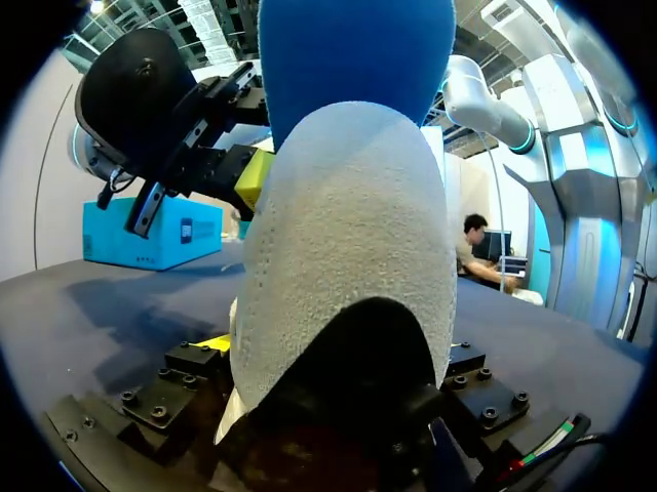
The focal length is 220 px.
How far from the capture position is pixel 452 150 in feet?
13.206

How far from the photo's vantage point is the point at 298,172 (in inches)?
2.44

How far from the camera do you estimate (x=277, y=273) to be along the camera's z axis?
5.9 cm

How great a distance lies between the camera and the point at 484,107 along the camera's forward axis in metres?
0.302

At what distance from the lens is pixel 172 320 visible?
0.526 ft

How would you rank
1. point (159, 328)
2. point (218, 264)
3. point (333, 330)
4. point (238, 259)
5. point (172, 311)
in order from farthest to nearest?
1. point (238, 259)
2. point (218, 264)
3. point (172, 311)
4. point (159, 328)
5. point (333, 330)

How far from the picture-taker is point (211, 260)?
0.470m

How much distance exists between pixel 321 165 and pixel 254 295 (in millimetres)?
43

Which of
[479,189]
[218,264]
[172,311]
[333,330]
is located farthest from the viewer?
[479,189]

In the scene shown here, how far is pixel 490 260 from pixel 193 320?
103.72 inches

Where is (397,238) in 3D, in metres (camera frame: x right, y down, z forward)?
(0.020, -0.004, 0.059)

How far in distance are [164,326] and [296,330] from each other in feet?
0.550

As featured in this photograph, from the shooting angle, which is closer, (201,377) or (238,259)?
(201,377)

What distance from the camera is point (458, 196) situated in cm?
212.4

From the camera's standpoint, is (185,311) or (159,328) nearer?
(159,328)

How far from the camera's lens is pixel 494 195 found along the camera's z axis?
242.2 centimetres

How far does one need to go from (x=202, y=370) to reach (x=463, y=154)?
5.347 meters

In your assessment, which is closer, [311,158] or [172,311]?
[311,158]

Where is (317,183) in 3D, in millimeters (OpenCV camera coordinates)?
(-3, -19, 60)

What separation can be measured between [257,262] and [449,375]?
86 millimetres

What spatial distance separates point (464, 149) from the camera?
3733 millimetres

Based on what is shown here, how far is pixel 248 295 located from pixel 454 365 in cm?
8.4

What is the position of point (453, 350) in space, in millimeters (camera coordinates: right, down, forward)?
(61, 47, 83)
